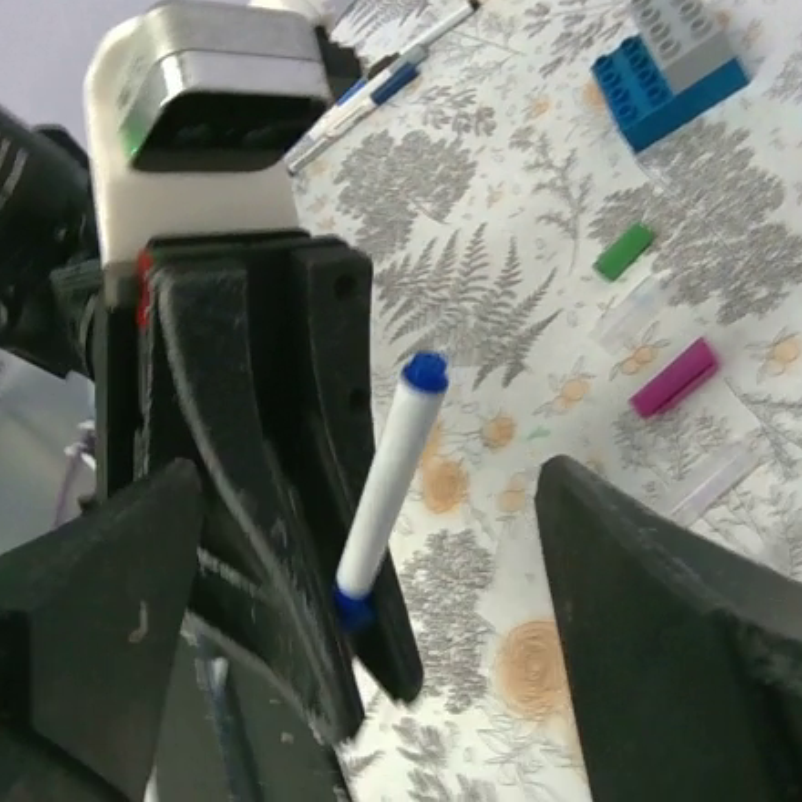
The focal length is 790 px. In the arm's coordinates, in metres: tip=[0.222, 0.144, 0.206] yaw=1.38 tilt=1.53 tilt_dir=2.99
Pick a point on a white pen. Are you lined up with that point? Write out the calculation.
White pen: at (425, 374)
Spot straight below the gripper: (747, 691)
Error right in the picture: about 0.013 m (as if seen from straight overhead; perspective puts the point's pixel left of the landing spot)
Error up in the picture: about 0.018 m
Picture right, in the arm's axes = (cos(yaw), sin(yaw)) = (cos(1.38), sin(1.38)) = (0.190, 0.982)
Picture up, in the arm's axes = (-sin(yaw), cos(yaw)) = (-0.982, 0.190)
Move = error right * picture right + error up * picture up = 0.013 * (0.190, 0.982) + 0.018 * (-0.982, 0.190) = (-0.015, 0.016) m
Goal = tip + move = (0.222, 0.144) + (-0.015, 0.016) = (0.207, 0.160) m
Length of the move = sqrt((-0.015)^2 + 0.016^2) = 0.022 m
Lined up (within 0.02 m)? 0.022 >= 0.02, so no
